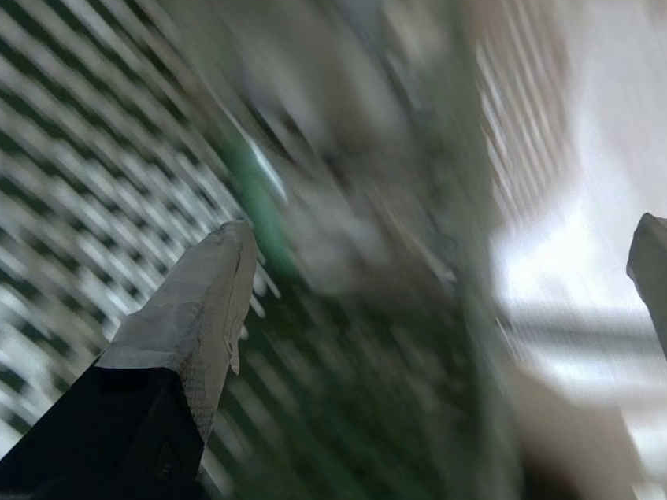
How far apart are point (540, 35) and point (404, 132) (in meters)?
0.127

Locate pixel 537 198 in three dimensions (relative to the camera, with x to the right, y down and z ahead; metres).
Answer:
(0.176, -0.045, 0.421)

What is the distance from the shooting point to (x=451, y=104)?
39.6 cm

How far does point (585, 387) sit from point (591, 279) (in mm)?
127

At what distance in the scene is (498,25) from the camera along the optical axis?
363 mm

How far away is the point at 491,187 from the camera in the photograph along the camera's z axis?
42.3 cm

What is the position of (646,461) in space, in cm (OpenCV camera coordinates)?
(34.2, 23.3, 51.2)

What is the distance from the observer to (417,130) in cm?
41.0

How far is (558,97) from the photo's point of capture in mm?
382

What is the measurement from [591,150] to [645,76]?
6.6 cm

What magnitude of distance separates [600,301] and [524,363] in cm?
10.1

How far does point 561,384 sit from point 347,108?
0.349 meters

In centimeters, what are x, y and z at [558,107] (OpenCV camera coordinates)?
(17.9, -11.4, 38.5)

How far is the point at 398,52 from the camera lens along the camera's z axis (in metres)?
0.382

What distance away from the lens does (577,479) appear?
0.554 m

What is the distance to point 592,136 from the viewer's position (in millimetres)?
387

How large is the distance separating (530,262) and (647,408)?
209 millimetres

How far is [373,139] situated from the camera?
420 millimetres
